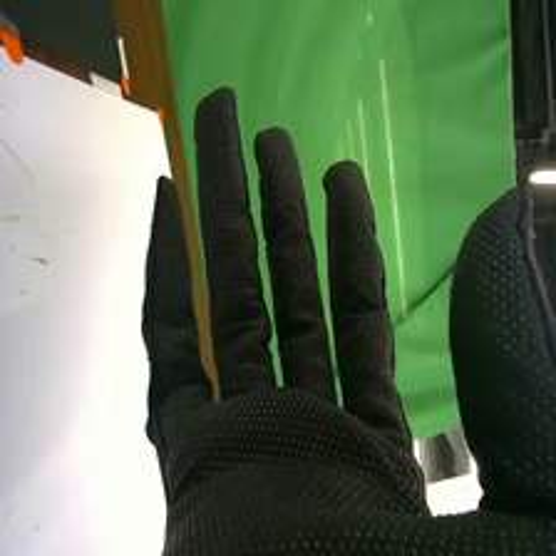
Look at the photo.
camera-to-green cloth at (428, 137) distance: 123.3 cm
camera-to-point at (38, 351) distance: 18.7 cm
camera-to-point at (130, 470) distance: 25.0 cm
camera-to-point at (120, 68) distance: 30.6 cm
camera-to-point at (140, 35) distance: 35.3 cm
camera-to-point at (28, 93) distance: 20.2 cm
